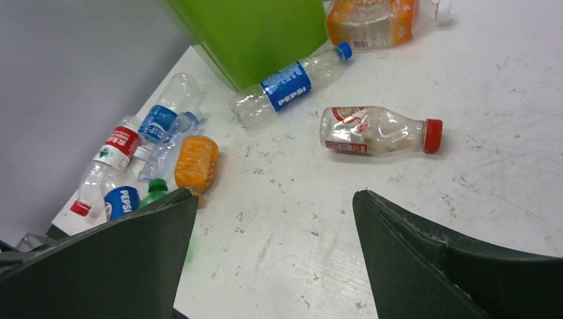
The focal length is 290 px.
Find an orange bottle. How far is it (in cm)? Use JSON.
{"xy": [196, 165], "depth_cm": 46.4}
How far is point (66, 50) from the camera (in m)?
0.643
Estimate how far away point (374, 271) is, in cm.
12.0
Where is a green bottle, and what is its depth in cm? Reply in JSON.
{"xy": [157, 185], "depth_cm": 49.2}
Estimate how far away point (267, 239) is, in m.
0.389
